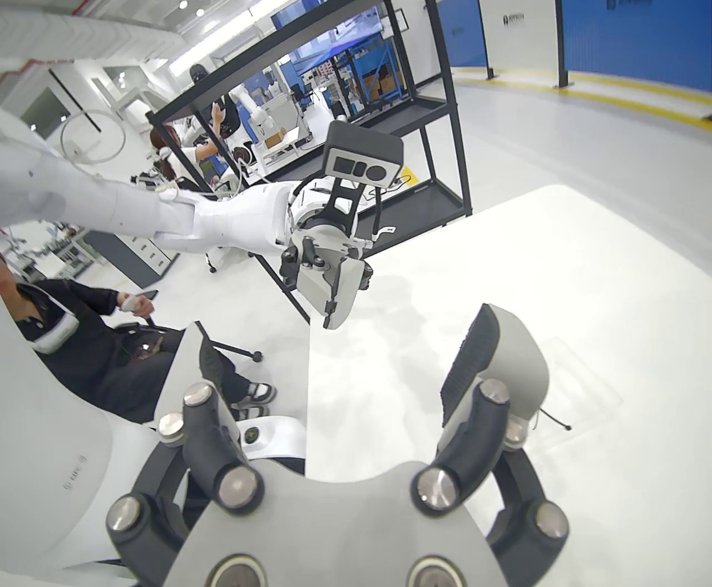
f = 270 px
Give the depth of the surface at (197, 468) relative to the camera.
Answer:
2.5 in, roughly.
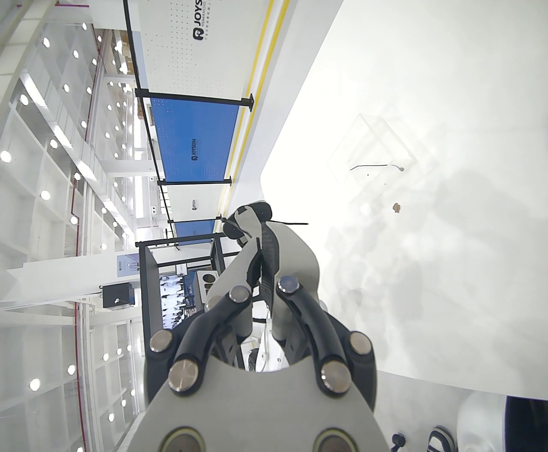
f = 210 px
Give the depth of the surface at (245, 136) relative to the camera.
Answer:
88.6 in, roughly.
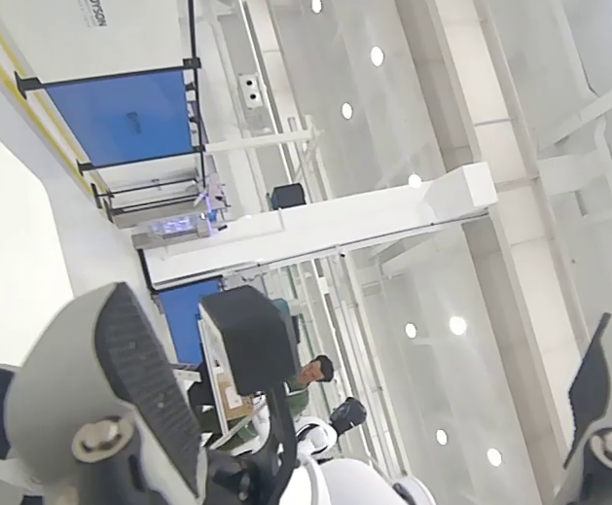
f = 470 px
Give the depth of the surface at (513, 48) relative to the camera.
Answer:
194.2 in, roughly.
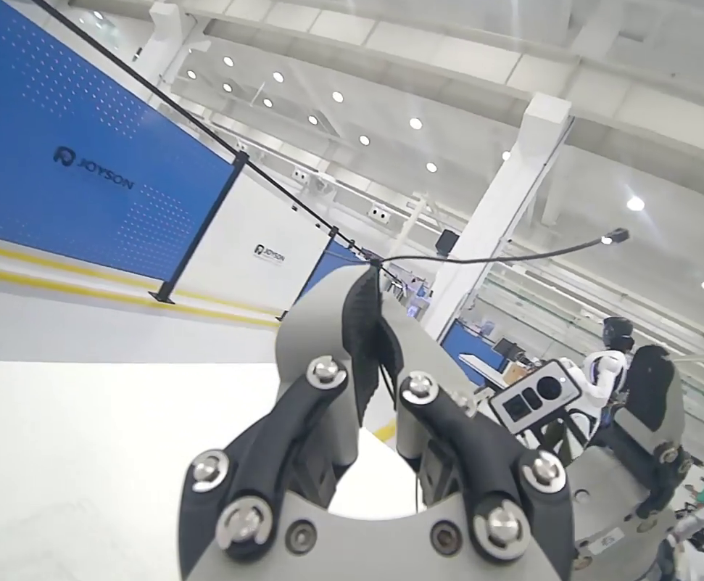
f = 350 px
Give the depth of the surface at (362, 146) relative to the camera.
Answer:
247.4 in, roughly.
